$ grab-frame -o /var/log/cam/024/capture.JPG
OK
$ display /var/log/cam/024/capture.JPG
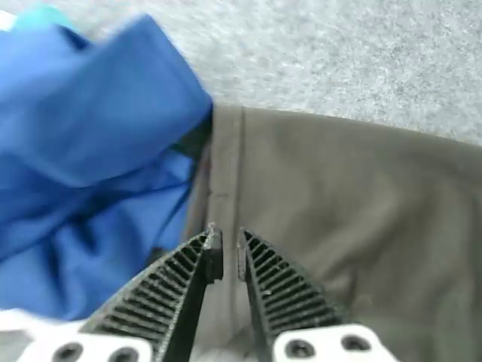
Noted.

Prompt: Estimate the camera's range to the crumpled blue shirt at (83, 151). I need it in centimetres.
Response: It's roughly 14.8 cm from the lens.

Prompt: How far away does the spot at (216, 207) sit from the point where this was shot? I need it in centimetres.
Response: Close to 21.0 cm.

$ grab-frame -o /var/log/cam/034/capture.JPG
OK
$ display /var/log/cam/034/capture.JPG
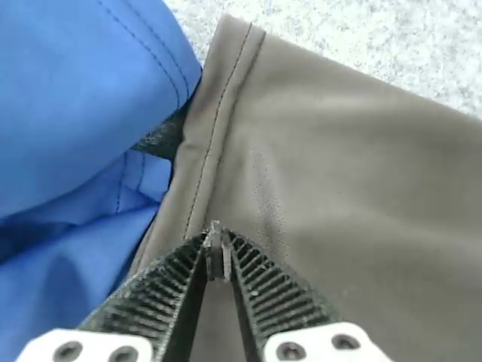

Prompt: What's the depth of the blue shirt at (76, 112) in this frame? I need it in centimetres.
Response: About 8.8 cm from the camera.

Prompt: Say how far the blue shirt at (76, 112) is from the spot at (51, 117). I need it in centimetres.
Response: They're about 0.6 cm apart.

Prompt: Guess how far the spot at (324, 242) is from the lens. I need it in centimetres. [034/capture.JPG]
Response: I'd estimate 13.2 cm.

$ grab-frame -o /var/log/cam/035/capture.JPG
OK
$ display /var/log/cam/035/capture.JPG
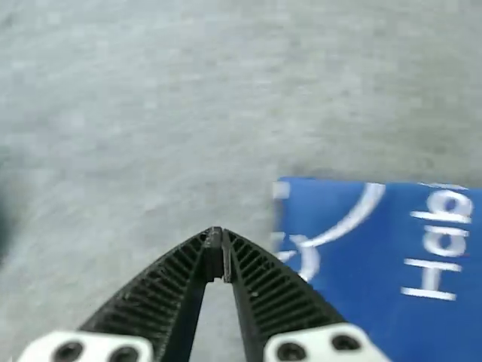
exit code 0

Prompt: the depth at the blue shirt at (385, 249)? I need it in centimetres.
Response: I'd say 16.9 cm.

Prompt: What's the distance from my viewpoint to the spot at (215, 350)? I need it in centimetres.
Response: Depth: 17.4 cm.

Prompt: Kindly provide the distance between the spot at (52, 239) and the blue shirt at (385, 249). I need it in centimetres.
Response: 17.0 cm

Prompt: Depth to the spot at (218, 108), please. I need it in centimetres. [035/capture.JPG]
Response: Approximately 18.6 cm.

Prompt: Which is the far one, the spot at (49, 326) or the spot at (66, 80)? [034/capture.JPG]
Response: That would be the spot at (49, 326).

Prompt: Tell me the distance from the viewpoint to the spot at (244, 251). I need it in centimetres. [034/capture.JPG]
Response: Looks like 11.5 cm.

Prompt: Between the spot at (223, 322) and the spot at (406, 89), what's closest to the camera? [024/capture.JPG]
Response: the spot at (223, 322)

